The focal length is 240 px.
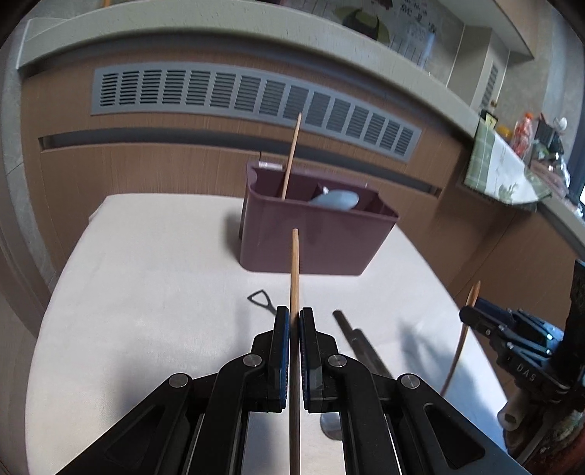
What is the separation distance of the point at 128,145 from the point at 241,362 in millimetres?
388

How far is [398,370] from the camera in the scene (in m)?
0.218

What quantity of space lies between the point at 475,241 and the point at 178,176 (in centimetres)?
93.6

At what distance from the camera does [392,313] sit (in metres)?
0.290

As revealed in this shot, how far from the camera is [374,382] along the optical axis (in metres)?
0.063

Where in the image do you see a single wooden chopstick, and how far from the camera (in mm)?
(294, 268), 151 mm

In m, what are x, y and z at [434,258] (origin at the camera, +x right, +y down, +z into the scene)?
(0.468, 0.065, 0.680)

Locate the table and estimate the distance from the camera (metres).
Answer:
[145, 284], 0.223 metres

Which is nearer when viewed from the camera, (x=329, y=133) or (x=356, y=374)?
(x=356, y=374)

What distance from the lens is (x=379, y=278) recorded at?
343mm

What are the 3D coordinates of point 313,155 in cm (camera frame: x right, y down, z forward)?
(3.7, -14.5, 40.0)

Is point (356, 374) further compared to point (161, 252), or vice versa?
point (161, 252)

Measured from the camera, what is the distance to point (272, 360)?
7.2 cm

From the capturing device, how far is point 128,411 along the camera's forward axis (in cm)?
11.7

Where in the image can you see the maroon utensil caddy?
[315,237]

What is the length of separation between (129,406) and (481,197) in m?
0.882

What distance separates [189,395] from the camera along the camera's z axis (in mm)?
55

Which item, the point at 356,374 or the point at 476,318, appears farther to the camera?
the point at 476,318

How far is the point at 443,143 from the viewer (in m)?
0.420

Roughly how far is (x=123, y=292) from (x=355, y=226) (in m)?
0.272
